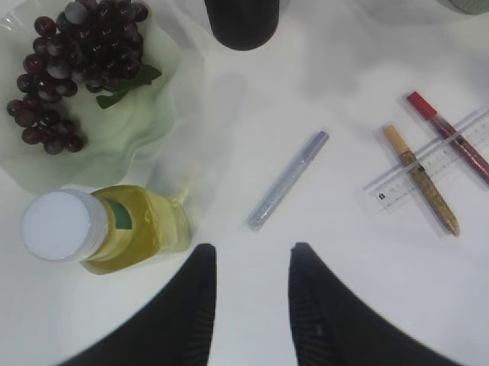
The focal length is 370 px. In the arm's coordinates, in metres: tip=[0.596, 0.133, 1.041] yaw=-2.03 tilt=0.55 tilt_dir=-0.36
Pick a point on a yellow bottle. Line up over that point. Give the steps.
Yellow bottle: at (114, 225)
Spot straight below the gripper: (263, 247)
Offset right in the picture ≈ -0.086 m
Offset up in the picture ≈ 0.016 m
Picture right, in the arm's axes = (cos(yaw), sin(yaw)) = (cos(-2.03), sin(-2.03)) = (-0.443, -0.896)
Picture up, in the arm's axes = (-sin(yaw), cos(yaw)) = (0.896, -0.443)
Move = offset right × picture right + offset up × picture up = -0.086 × (-0.443, -0.896) + 0.016 × (0.896, -0.443) = (0.052, 0.070) m
New position = tip + move = (0.596, 0.133) + (0.052, 0.070) = (0.648, 0.203) m
Length of the move = √(0.052² + 0.070²) = 0.087 m
Lined up before moving (within 0.02 m)? 0.087 ≥ 0.02, so no
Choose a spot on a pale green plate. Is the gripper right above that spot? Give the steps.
Pale green plate: at (145, 114)
Spot straight below the gripper: (263, 247)
Offset right in the picture ≈ -0.131 m
Offset up in the picture ≈ 0.144 m
Picture right, in the arm's axes = (cos(yaw), sin(yaw)) = (cos(-2.03), sin(-2.03)) = (-0.443, -0.896)
Picture up, in the arm's axes = (-sin(yaw), cos(yaw)) = (0.896, -0.443)
Move = offset right × picture right + offset up × picture up = -0.131 × (-0.443, -0.896) + 0.144 × (0.896, -0.443) = (0.187, 0.054) m
New position = tip + move = (0.596, 0.133) + (0.187, 0.054) = (0.783, 0.187) m
Length of the move = √(0.187² + 0.054²) = 0.195 m
Lined up (within 0.02 m)? 0.195 ≥ 0.02, so no
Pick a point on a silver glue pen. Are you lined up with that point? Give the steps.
Silver glue pen: at (286, 181)
Spot straight below the gripper: (263, 247)
Offset right in the picture ≈ 0.024 m
Offset up in the picture ≈ 0.069 m
Picture right, in the arm's axes = (cos(yaw), sin(yaw)) = (cos(-2.03), sin(-2.03)) = (-0.443, -0.896)
Picture up, in the arm's axes = (-sin(yaw), cos(yaw)) = (0.896, -0.443)
Move = offset right × picture right + offset up × picture up = 0.024 × (-0.443, -0.896) + 0.069 × (0.896, -0.443) = (0.051, -0.052) m
New position = tip + move = (0.596, 0.133) + (0.051, -0.052) = (0.647, 0.081) m
Length of the move = √(0.051² + (-0.052)²) = 0.073 m
Lined up (within 0.02 m)? 0.073 ≥ 0.02, so no
